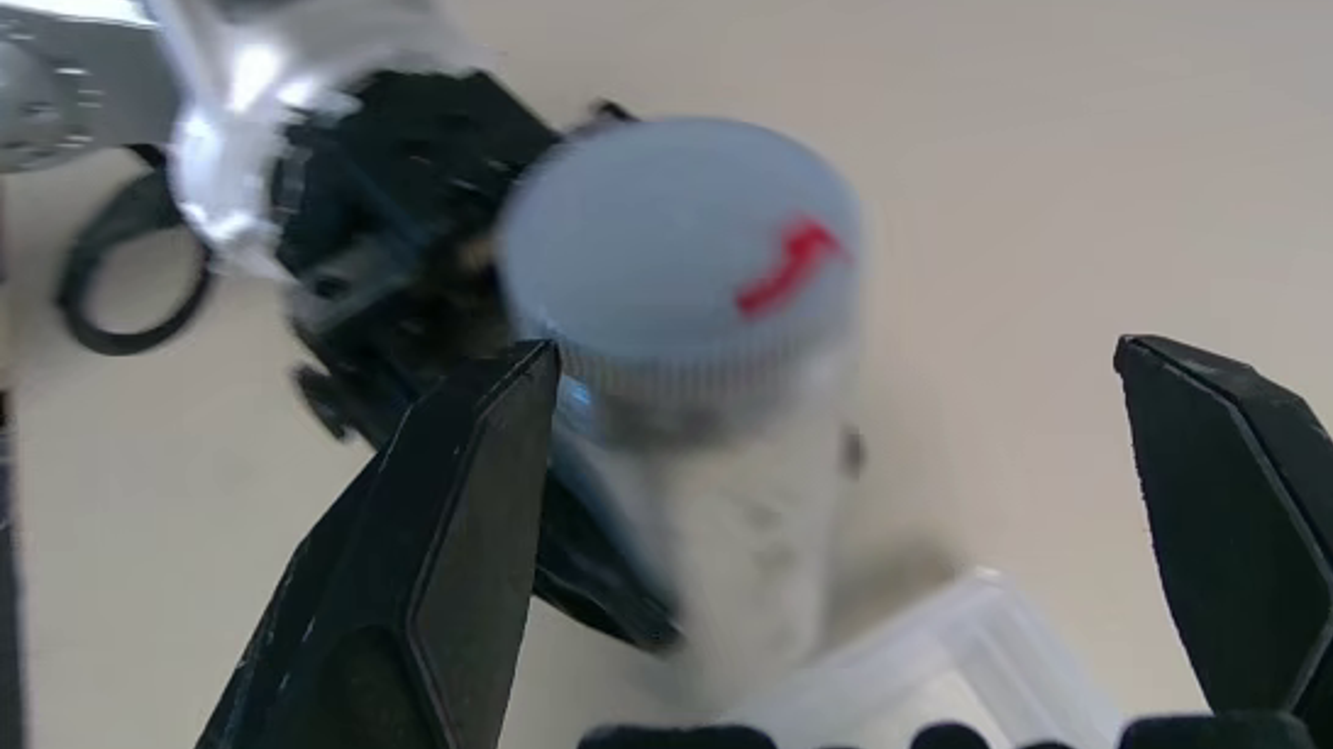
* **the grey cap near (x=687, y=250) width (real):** 5 centimetres
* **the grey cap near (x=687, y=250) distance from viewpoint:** 13 centimetres
